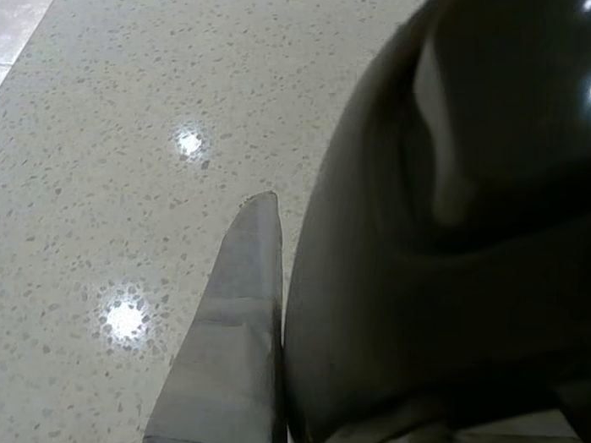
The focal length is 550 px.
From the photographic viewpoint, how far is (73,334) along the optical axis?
0.243 meters

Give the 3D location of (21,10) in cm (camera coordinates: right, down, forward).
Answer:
(-71.1, -54.6, 139.7)

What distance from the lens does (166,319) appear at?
247mm

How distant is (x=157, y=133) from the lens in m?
0.302

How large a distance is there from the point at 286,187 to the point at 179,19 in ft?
0.478

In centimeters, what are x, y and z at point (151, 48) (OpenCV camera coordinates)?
(-8.9, -10.6, 33.6)

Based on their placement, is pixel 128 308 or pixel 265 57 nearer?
pixel 128 308

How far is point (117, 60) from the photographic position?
33.1 cm

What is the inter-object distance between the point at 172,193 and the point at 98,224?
4.0cm

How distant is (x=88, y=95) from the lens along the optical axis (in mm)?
316

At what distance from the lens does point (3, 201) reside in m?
0.279

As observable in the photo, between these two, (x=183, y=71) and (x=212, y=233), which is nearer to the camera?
(x=212, y=233)

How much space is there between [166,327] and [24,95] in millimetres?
176

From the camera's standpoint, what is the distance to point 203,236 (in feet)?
0.881

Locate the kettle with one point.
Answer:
(539,185)

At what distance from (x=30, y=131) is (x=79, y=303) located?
11.5 centimetres

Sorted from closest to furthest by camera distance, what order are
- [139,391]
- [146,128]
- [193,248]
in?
1. [139,391]
2. [193,248]
3. [146,128]

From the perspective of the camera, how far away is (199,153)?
0.968 ft
